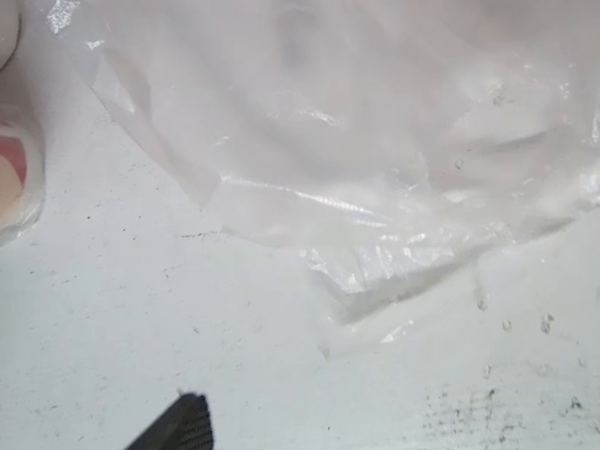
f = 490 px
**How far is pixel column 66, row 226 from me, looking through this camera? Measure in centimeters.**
32.6 centimeters.

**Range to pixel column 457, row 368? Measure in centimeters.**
23.0 centimeters.

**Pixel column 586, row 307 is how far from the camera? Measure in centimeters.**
20.1 centimeters.

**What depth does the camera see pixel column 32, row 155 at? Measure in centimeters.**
32.6 centimeters.

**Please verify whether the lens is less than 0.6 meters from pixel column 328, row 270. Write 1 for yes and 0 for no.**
1

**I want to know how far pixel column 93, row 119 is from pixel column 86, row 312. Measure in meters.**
0.102 meters.

